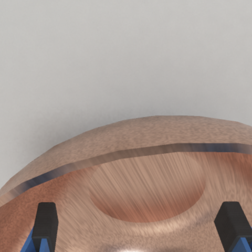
**Question:** How far ahead of the fingertips is the bowl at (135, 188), measured along the gripper's pointing direction in m?
**Answer:** 0.026

